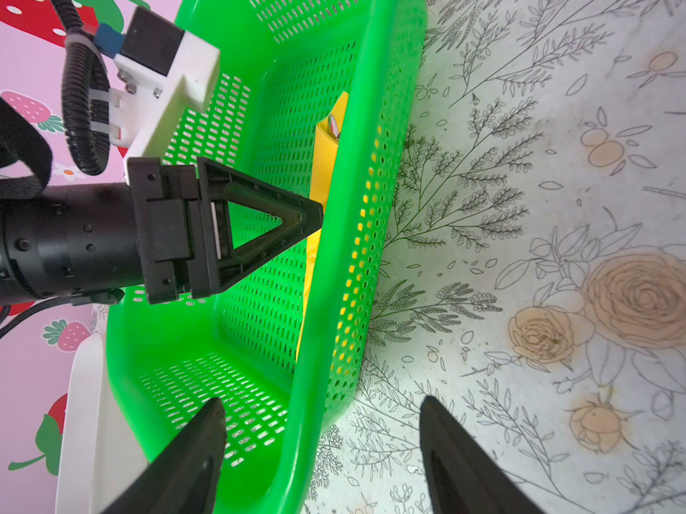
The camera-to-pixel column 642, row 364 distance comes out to 13.3 cm.
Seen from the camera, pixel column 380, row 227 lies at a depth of 19.2 cm.
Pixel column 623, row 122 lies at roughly 14.7 cm from the camera.
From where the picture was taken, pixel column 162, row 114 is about 14.5 cm away.
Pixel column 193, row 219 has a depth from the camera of 13.4 cm.
